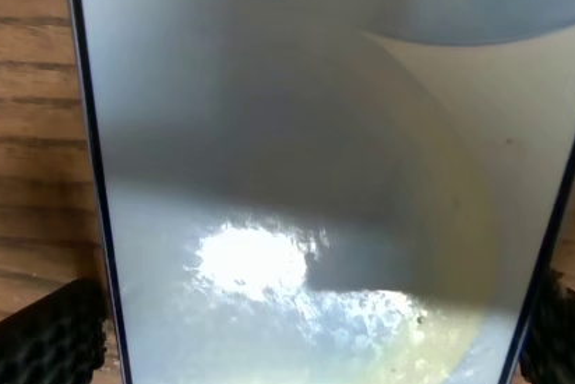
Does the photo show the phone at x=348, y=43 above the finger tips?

Yes.

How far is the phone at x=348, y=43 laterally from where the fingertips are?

0.3 inches right.

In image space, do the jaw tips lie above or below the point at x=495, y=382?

Above.

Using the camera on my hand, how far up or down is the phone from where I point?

2.2 inches up.

